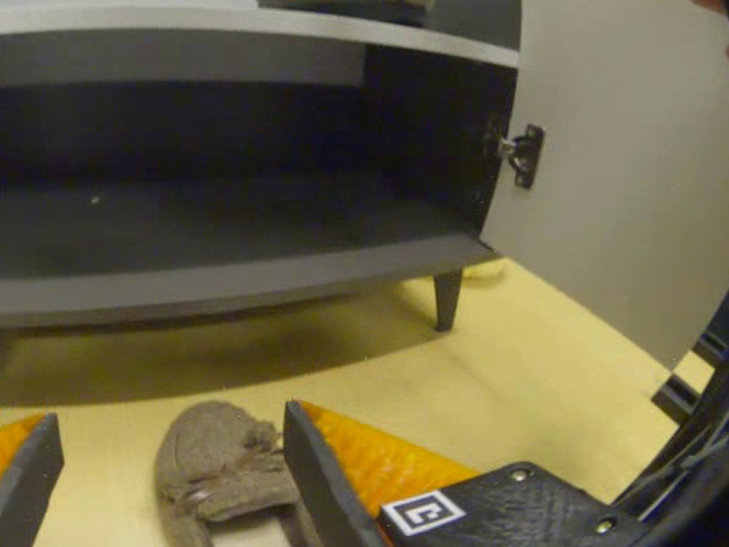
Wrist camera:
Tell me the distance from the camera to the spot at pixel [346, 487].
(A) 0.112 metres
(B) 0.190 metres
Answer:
(A) 0.112 metres
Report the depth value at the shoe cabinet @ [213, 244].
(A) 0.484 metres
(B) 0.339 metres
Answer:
(B) 0.339 metres
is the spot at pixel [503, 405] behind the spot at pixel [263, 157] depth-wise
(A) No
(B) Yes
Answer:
(A) No
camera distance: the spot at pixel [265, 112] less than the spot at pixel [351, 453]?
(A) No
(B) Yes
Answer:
(A) No
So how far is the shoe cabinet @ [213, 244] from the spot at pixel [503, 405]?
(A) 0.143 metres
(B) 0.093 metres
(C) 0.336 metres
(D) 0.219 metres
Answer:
(C) 0.336 metres
